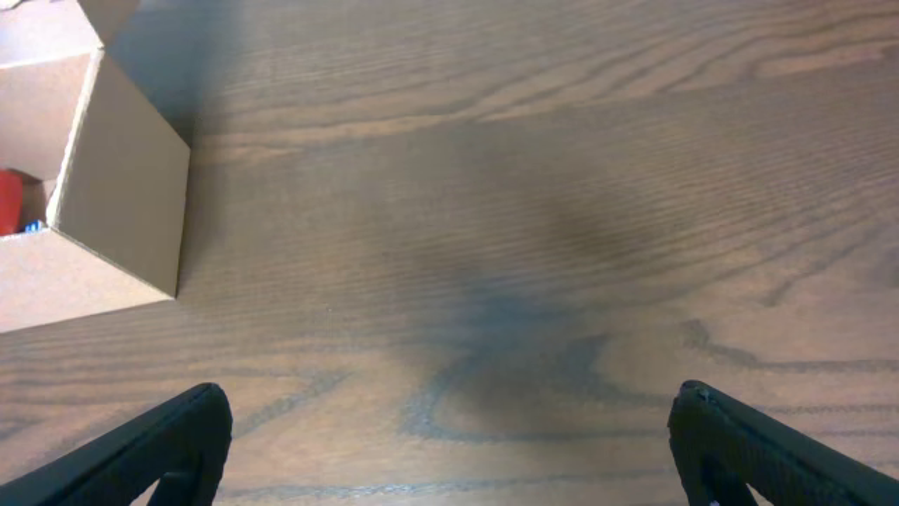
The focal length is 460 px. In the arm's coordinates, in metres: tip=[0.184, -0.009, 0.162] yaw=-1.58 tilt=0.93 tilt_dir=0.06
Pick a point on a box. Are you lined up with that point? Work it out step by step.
Box: pixel (99, 153)
Going straight down, the gripper lands at: (474, 467)
Gap right in the image ≈ -0.210 m
Gap up in the image ≈ 0.155 m
Image right, in the arm's axes = (cos(yaw), sin(yaw)) = (cos(-1.58), sin(-1.58)) = (-0.009, -1.000)
Image up, in the arm's axes = (-sin(yaw), cos(yaw)) = (1.000, -0.009)
Move = gap right * image right + gap up * image up = -0.210 * (-0.009, -1.000) + 0.155 * (1.000, -0.009) = (0.157, 0.209) m
Goal = tip + move = (0.184, -0.009) + (0.157, 0.209) = (0.341, 0.200) m
Distance to move = sqrt(0.157^2 + 0.209^2) = 0.261 m
Lined up (within 0.02 m)? 0.261 >= 0.02, so no
